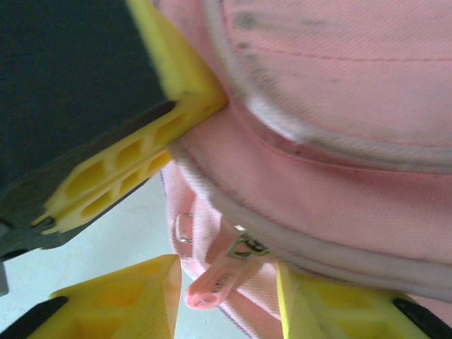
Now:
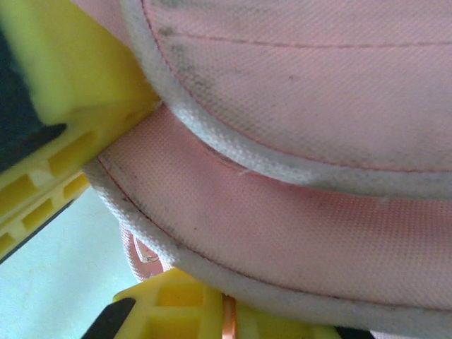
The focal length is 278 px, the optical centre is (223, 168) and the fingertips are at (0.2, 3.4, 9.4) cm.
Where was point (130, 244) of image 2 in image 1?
[173, 225]
